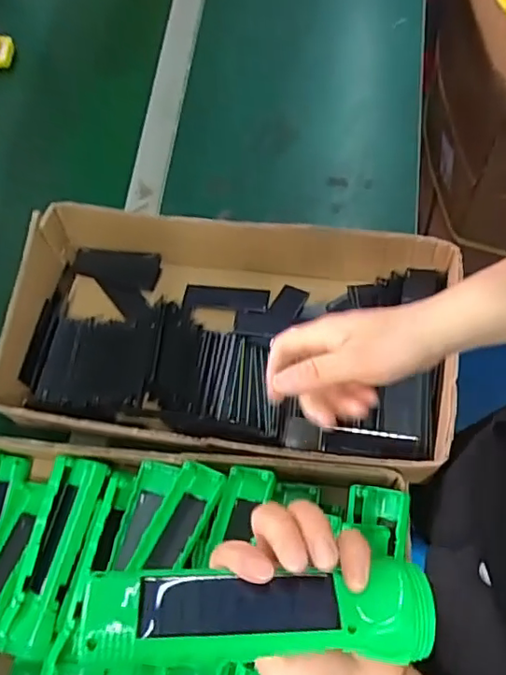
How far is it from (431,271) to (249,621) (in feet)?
1.341

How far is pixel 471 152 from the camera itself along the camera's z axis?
878 mm

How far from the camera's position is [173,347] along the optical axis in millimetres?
592

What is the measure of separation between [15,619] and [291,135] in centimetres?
59.0

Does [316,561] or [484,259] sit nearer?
[316,561]

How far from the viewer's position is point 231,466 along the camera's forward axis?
0.494 m

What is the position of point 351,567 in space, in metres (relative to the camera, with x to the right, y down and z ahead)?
(0.048, 0.112, 0.268)

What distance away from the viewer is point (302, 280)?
62.3 centimetres

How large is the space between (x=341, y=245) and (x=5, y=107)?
20.76 inches

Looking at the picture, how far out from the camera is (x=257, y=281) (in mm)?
626

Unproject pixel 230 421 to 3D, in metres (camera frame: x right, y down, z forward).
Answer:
(-0.020, 0.082, 0.550)

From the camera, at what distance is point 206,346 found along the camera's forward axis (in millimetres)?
592

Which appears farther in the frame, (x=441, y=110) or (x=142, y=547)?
(x=441, y=110)

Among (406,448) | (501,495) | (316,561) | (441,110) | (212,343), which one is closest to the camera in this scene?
(316,561)

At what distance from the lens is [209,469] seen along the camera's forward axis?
48.9 cm

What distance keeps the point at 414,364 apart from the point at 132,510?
0.278 metres

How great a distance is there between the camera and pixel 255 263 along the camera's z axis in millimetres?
618

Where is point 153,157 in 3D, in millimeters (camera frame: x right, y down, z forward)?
(-115, -210, 716)

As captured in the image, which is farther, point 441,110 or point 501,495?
point 441,110

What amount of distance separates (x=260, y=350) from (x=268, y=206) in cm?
19.3

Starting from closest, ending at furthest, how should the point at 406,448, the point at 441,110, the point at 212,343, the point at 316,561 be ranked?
the point at 316,561, the point at 406,448, the point at 212,343, the point at 441,110

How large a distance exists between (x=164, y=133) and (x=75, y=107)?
0.293 meters

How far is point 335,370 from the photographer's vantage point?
36.1cm
